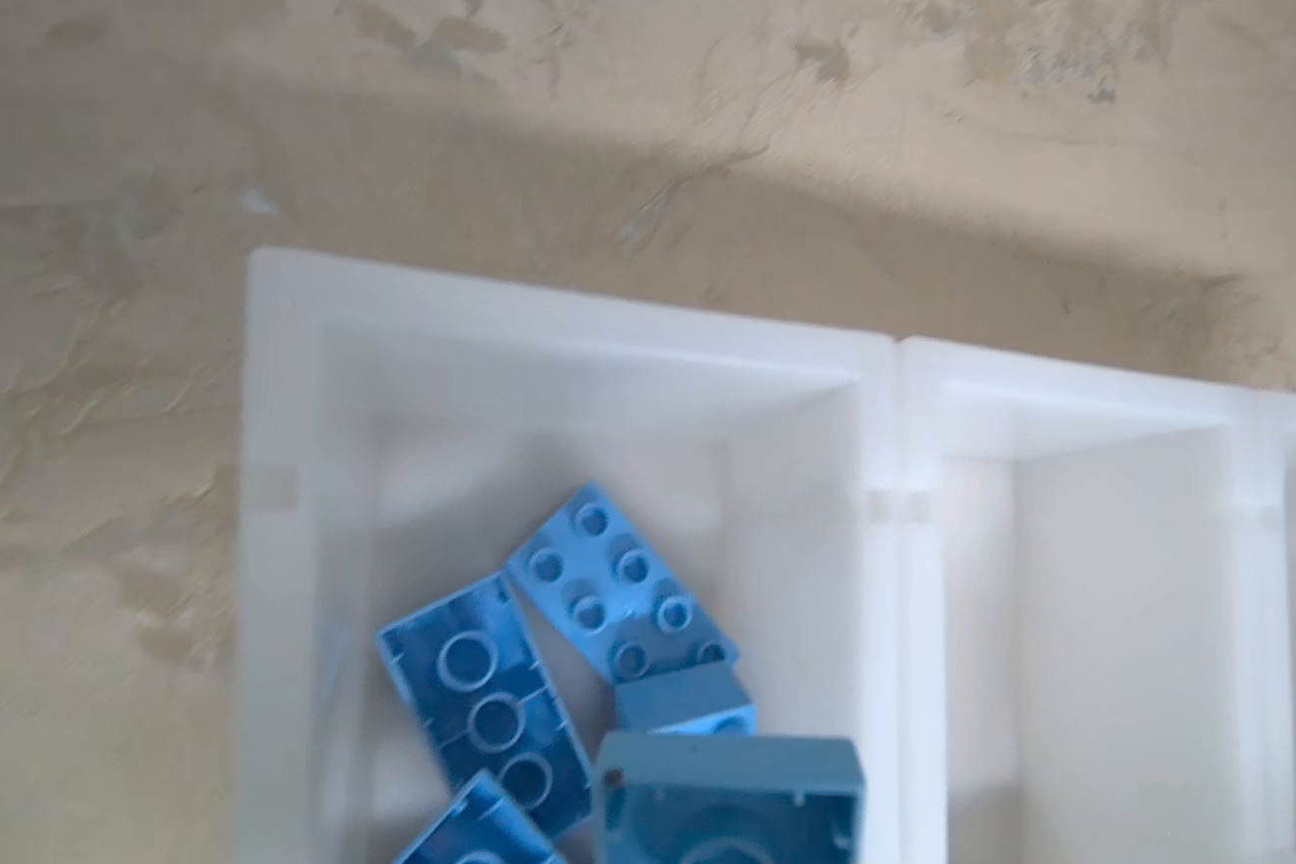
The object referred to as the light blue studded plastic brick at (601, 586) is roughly 5cm long.
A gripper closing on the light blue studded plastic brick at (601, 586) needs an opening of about 3cm.
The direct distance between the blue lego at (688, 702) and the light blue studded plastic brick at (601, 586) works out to 4cm.
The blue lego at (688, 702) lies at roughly 17cm from the camera.
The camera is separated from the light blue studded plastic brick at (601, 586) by 18cm.
